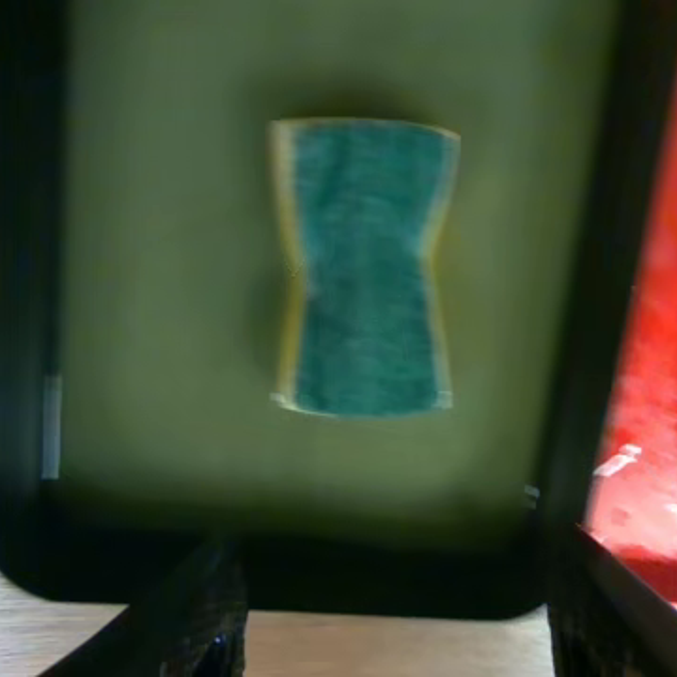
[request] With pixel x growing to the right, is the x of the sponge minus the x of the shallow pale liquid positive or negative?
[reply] positive
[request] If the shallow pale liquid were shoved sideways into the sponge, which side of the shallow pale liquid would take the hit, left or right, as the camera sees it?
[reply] right
